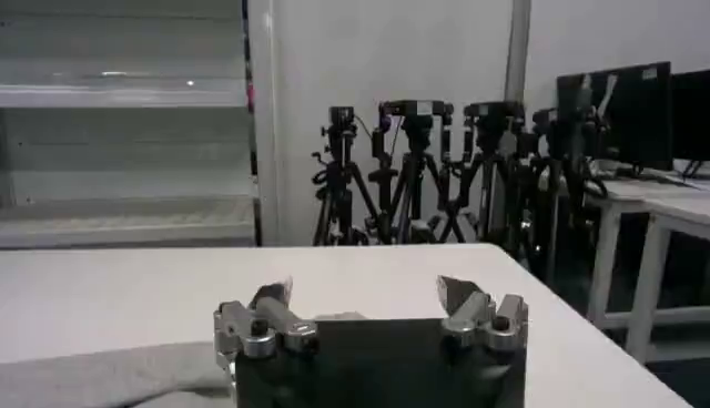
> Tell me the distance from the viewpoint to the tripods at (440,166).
137 centimetres or so.
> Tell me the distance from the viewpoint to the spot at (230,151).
137 centimetres or so.
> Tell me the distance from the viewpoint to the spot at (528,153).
126 centimetres or so.
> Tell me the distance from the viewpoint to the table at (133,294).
51 centimetres or so.
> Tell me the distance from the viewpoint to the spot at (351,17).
153 centimetres or so.
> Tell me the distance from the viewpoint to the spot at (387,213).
124 centimetres or so.
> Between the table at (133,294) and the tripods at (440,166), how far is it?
~110 centimetres
